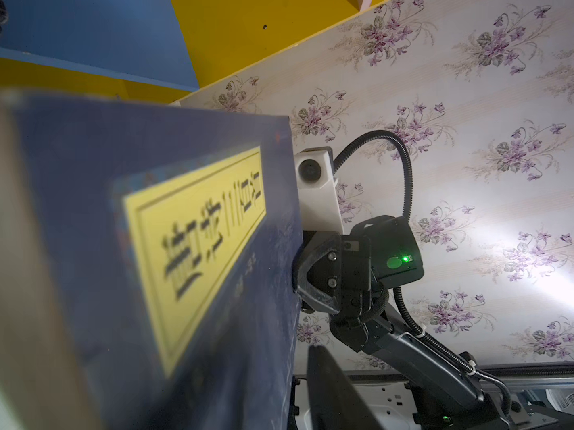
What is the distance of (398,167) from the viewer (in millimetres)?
703

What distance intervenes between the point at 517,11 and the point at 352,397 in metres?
0.794

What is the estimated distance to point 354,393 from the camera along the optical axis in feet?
0.242

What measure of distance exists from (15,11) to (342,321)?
0.407 meters

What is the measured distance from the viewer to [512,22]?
0.598 m

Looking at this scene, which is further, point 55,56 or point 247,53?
point 247,53

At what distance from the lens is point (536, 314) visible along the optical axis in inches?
29.51

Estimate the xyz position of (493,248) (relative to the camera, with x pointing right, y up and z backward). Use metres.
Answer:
(0.481, -0.071, -0.724)

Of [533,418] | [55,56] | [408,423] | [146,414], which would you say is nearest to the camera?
[146,414]

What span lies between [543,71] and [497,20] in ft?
0.434

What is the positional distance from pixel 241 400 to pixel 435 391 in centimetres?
41.4

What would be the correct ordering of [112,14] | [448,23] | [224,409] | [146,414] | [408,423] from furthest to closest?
[448,23]
[408,423]
[112,14]
[224,409]
[146,414]

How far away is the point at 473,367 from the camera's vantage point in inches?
16.72

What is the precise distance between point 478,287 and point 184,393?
2.810 ft

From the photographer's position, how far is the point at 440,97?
64.9cm

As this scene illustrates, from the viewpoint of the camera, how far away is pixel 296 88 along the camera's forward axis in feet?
2.213

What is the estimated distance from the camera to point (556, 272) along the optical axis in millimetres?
719

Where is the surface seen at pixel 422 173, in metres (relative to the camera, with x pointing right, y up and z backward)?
(0.317, 0.095, -0.699)

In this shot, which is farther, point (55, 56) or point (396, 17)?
point (396, 17)

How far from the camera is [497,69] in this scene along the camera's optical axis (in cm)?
62.4

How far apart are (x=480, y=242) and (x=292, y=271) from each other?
694mm

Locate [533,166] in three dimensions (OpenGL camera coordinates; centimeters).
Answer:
(52.6, 10.1, -66.8)

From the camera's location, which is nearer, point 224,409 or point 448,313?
point 224,409
